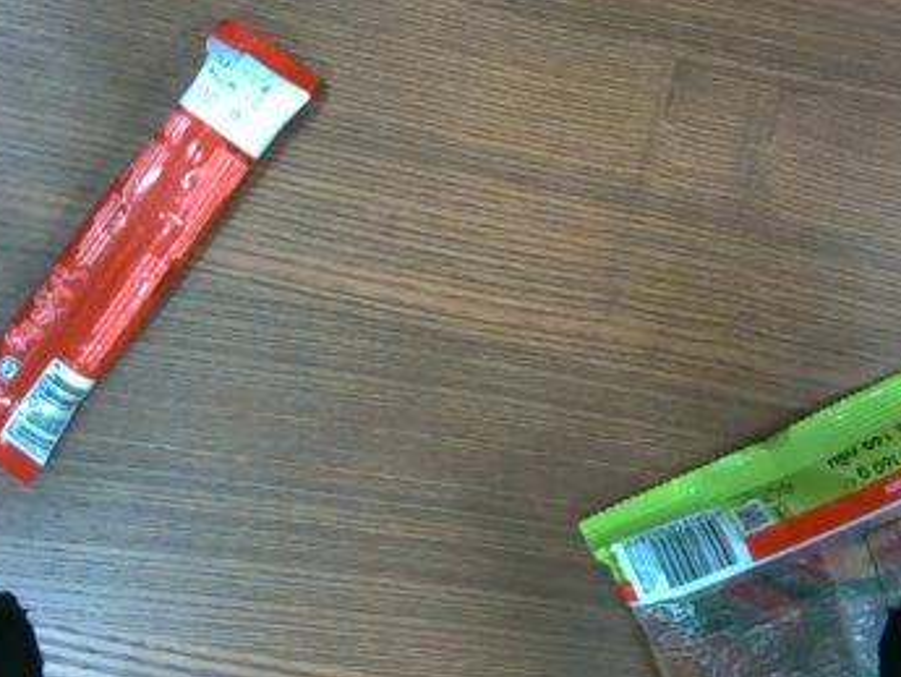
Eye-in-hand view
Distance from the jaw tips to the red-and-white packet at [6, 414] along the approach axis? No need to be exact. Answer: About 6 in
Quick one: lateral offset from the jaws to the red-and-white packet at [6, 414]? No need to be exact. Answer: 5 in left
